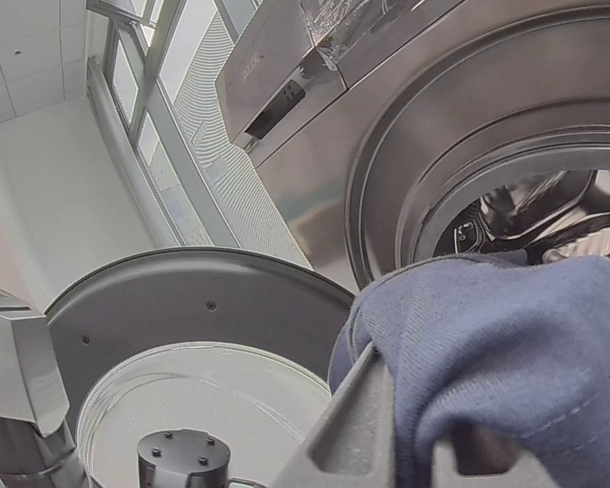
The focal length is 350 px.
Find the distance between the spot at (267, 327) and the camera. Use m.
0.341 metres
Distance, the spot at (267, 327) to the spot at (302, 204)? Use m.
0.132 metres
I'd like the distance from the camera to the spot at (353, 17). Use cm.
19.8 centimetres
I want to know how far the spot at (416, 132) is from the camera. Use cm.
22.9 centimetres
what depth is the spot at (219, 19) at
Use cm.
157.1 centimetres
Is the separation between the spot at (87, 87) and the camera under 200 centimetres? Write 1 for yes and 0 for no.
0
